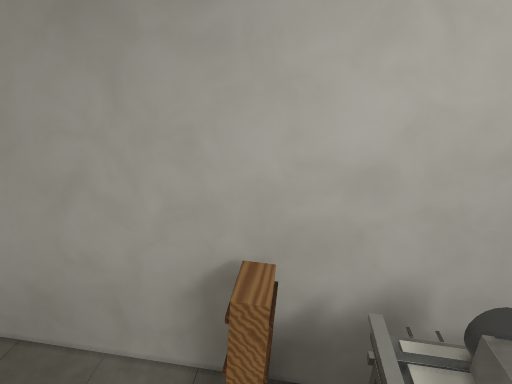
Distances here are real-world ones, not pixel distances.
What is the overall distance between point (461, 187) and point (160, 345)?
1907 millimetres

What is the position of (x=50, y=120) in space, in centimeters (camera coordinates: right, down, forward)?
(-103.6, -36.0, 180.1)

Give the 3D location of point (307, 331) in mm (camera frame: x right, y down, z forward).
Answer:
(294, 796, 2040)

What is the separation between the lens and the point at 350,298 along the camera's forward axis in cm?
193.2

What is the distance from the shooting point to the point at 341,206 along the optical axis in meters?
1.763

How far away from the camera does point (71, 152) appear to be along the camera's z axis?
1.846 meters

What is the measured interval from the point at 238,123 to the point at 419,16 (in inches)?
34.42

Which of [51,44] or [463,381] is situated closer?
[463,381]

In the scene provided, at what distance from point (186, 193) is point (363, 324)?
1.205 meters

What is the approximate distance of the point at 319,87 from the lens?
5.215ft

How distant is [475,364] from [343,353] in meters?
0.921

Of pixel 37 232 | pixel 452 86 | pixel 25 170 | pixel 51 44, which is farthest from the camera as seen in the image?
pixel 37 232

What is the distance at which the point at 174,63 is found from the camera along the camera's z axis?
1.632 metres

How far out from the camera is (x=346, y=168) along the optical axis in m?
1.697

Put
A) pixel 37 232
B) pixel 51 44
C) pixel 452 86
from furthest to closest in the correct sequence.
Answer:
1. pixel 37 232
2. pixel 51 44
3. pixel 452 86

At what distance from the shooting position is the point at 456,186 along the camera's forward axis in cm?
166.1

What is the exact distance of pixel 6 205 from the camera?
6.579 feet

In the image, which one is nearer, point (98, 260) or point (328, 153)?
point (328, 153)

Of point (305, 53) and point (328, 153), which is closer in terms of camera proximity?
point (305, 53)

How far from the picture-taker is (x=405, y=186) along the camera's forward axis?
1691 millimetres

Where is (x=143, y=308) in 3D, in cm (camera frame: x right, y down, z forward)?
(-67.1, 69.5, 213.1)

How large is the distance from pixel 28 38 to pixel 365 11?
153.1 centimetres

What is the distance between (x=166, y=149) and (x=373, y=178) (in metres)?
1.017
